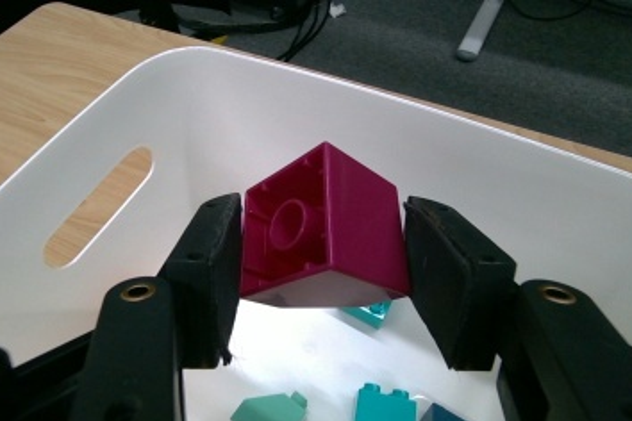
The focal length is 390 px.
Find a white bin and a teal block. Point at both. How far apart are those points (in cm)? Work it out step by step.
White bin: pixel (227, 111), depth ≈ 23.5 cm
Teal block: pixel (275, 411), depth ≈ 21.8 cm
Gap across the image ≈ 17.6 cm
Depth gap = 23.5 − 21.8 = 1.7 cm
Straight-line distance = √(gap across the image² + depth gap²) = √(17.6² + 1.7²) = 17.7 cm
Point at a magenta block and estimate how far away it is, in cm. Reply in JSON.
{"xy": [322, 232], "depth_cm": 9.0}
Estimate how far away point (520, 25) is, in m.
1.52
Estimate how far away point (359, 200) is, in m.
0.10
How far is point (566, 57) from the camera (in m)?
1.41
